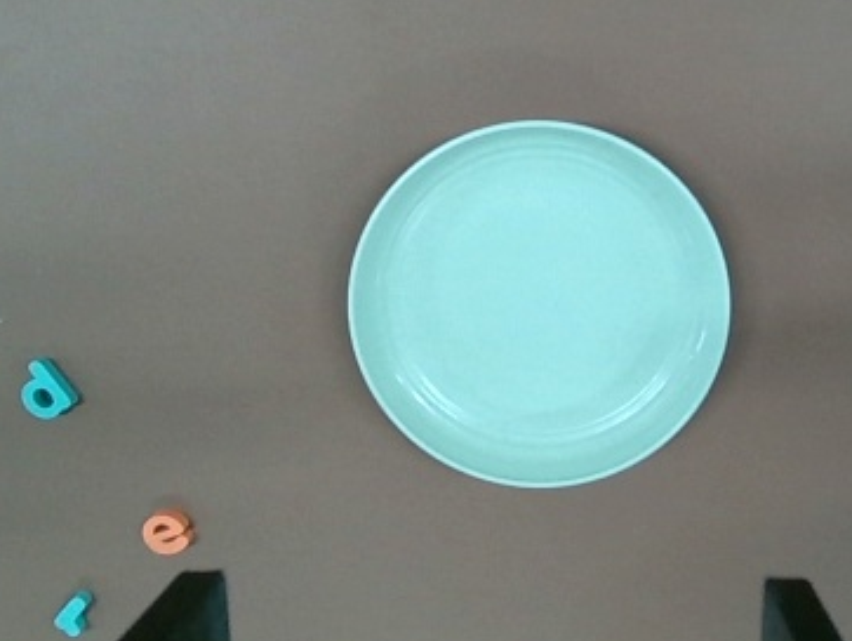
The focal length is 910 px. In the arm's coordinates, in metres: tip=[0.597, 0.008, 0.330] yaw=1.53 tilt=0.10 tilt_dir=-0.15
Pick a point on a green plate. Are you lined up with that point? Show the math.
Green plate: pixel (540, 283)
Where the gripper would land: (543, 244)
Error right in the image ≈ -0.002 m
Error up in the image ≈ -0.022 m
Image right, in the arm's axes = (cos(yaw), sin(yaw)) = (cos(1.53), sin(1.53)) = (0.041, 0.999)
Image up, in the arm's axes = (-sin(yaw), cos(yaw)) = (-0.999, 0.041)
Move = error right × image right + error up × image up = -0.002 × (0.041, 0.999) + (-0.022) × (-0.999, 0.041) = (0.022, -0.003) m
Target = tip + move = (0.597, 0.008) + (0.022, -0.003) = (0.619, 0.005) m
Distance to move = √(0.022² + (-0.003)²) = 0.022 m
Lined up (within 0.02 m)? 0.022 ≥ 0.02, so no
